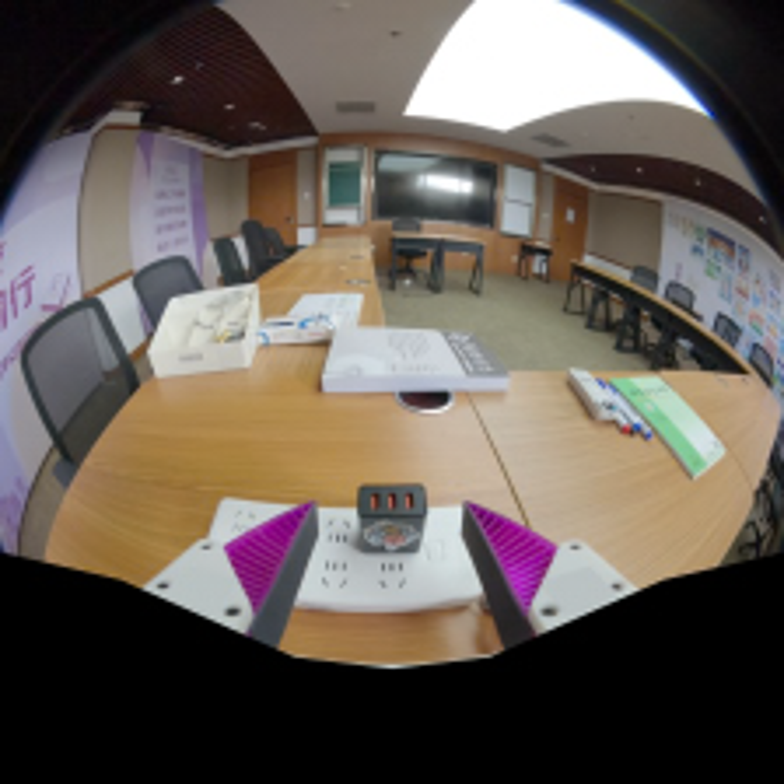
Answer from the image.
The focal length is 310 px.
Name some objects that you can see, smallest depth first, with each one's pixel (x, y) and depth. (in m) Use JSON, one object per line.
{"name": "white power strip", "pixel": [341, 579], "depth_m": 0.186}
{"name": "white power strip", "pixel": [593, 397], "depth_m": 0.410}
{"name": "white box", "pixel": [169, 355], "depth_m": 0.445}
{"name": "white thick book", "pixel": [358, 358], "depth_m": 0.477}
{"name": "white thick book", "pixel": [341, 309], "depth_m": 0.749}
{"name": "black mesh chair", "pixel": [155, 285], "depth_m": 0.986}
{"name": "black mesh chair", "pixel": [232, 271], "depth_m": 1.624}
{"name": "black mesh chair", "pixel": [257, 243], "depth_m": 2.130}
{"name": "black mesh chair", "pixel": [624, 323], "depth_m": 2.584}
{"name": "black mesh chair", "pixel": [274, 239], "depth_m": 2.670}
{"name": "black mesh chair", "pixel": [411, 257], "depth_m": 4.004}
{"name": "black television screen", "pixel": [428, 187], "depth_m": 4.457}

